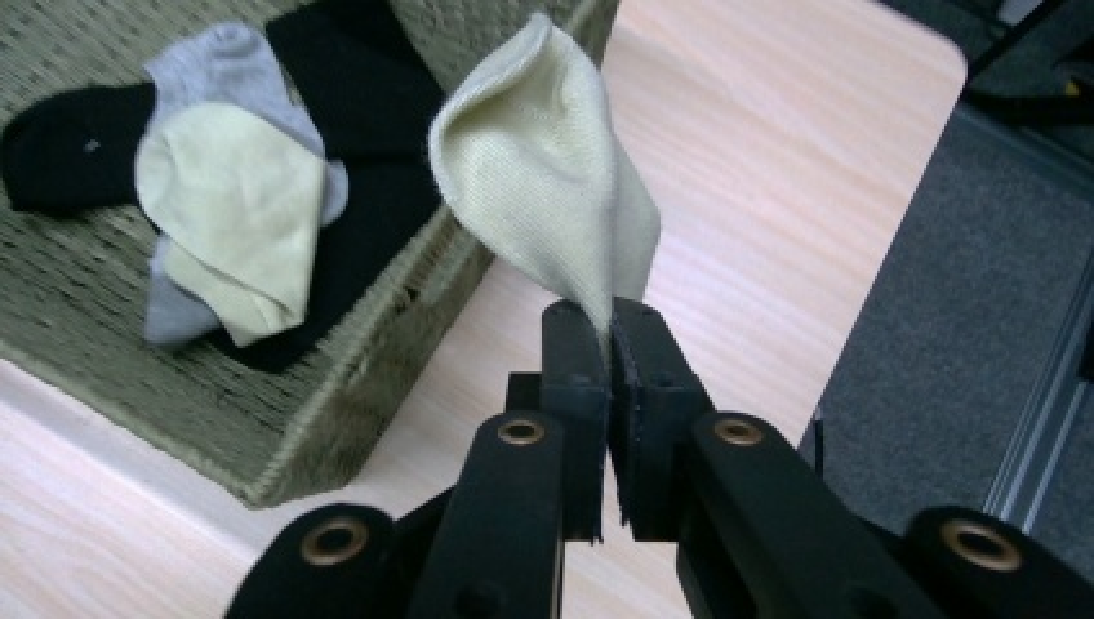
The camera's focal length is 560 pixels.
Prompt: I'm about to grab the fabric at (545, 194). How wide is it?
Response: The fabric at (545, 194): about 3.7 cm.

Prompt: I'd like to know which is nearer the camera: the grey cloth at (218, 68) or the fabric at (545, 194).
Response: It's the fabric.

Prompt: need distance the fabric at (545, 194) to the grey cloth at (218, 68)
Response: Roughly 29.0 cm in a straight line.

